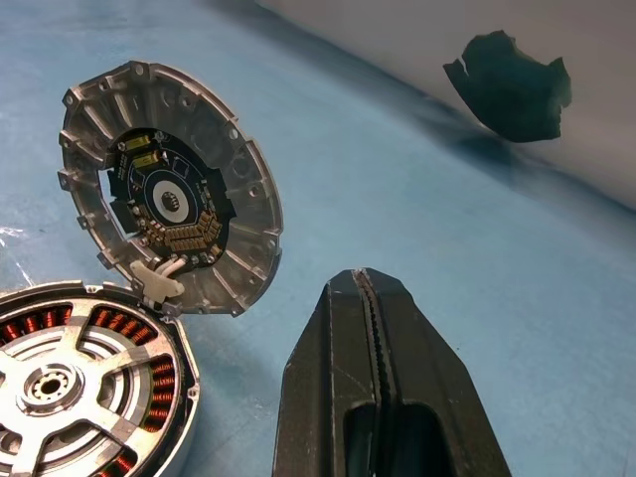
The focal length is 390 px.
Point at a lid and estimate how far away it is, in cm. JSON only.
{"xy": [189, 226], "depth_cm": 14.8}
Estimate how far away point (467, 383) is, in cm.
6.6
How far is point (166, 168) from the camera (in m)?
0.14
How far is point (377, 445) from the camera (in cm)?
6.5
